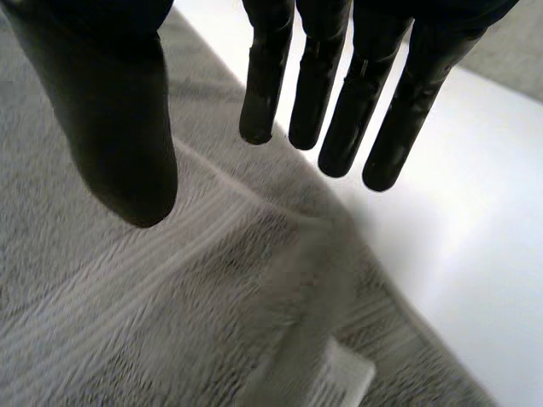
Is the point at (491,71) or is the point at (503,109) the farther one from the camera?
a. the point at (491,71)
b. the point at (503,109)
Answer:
a
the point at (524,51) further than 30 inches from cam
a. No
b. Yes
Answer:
a
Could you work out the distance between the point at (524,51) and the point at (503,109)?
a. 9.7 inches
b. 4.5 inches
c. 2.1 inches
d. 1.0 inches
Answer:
b
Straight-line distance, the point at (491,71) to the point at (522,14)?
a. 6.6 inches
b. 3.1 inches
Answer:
b
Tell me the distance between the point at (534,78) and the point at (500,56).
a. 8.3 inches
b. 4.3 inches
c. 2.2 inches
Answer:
c
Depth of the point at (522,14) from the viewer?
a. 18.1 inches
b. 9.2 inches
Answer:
a
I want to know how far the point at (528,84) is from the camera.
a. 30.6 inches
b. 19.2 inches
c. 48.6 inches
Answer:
b
